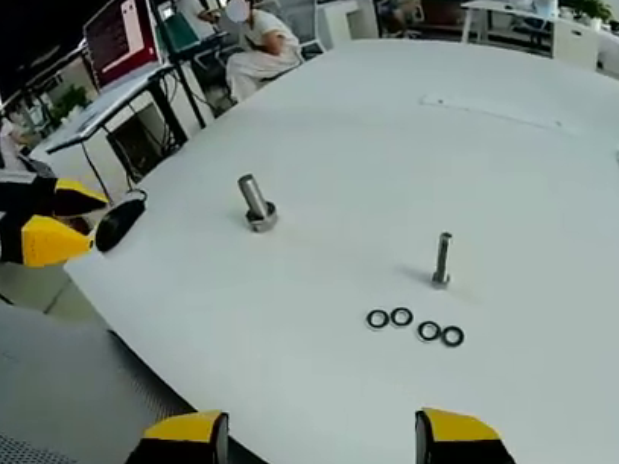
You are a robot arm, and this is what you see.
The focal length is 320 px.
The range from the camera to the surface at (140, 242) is 43.4 centimetres.
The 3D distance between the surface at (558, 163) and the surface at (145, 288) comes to 57.4 centimetres.
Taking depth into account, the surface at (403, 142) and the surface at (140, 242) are 41.2 centimetres apart.
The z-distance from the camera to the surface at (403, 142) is 44.2 centimetres.
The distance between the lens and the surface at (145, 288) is 35.8 centimetres.
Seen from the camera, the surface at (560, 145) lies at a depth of 36.8 centimetres.
